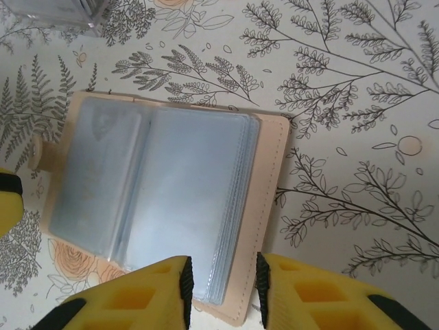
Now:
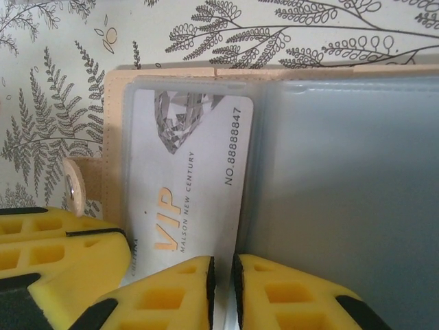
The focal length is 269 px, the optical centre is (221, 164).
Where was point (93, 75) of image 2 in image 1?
[65, 77]
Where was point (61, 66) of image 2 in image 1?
[44, 68]
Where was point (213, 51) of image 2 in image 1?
[136, 77]
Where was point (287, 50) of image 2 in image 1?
[169, 83]
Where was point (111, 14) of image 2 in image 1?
[85, 45]
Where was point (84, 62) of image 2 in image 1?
[60, 69]
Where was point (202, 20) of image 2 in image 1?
[134, 60]
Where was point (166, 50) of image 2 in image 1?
[112, 72]
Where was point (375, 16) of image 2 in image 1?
[204, 75]
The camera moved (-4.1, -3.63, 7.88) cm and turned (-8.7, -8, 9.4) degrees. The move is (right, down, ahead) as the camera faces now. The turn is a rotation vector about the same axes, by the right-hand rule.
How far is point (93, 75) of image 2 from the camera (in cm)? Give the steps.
Same point in image 1: (65, 77)
Lens distortion: small
With the camera's turn undone = (65, 77) rotated by (8.7, 8, -9.4) degrees = (90, 62)
Disparity in y = 62 - 75 = -13 px
Pixels from centre = 62 - 164 = -102 px
Depth = (focal length * move down - pixels from centre * move ahead) / disparity = (269 * (-3.63) - (-102) * 7.88) / (-13) = (-976.47 - (-803.76)) / (-13) = -172.71 / (-13) = 13.3 cm
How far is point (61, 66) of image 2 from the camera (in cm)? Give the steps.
Same point in image 1: (44, 68)
Lens distortion: small
With the camera's turn undone = (44, 68) rotated by (8.7, 8, -9.4) degrees = (70, 57)
Disparity in x = 70 - 61 = 9 px, too small to triangulate
Depth ≈ 14.5 cm
